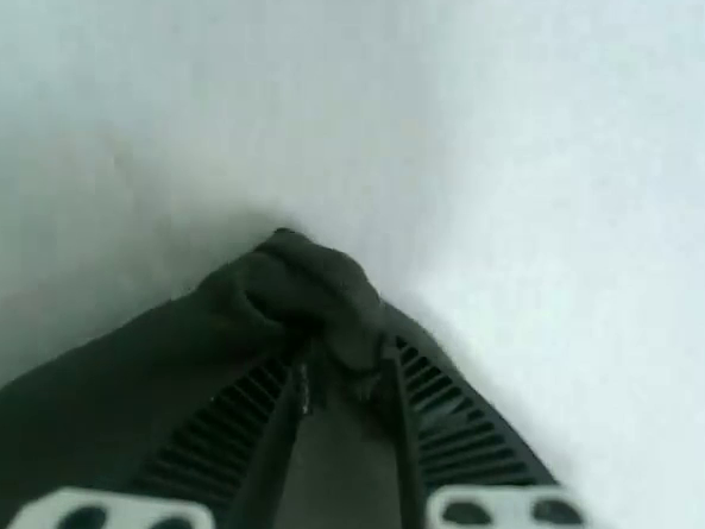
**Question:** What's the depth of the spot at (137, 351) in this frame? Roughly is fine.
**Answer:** approximately 127 mm

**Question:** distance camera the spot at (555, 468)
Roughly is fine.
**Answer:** approximately 157 mm

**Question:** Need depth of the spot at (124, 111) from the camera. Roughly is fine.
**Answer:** approximately 124 mm

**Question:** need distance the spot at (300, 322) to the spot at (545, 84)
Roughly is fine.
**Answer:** approximately 84 mm

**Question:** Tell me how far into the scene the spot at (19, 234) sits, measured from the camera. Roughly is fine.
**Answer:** approximately 127 mm

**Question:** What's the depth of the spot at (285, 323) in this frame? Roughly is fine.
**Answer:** approximately 127 mm

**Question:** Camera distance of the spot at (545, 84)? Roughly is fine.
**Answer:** approximately 133 mm

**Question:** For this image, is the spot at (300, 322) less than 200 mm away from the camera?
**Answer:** yes

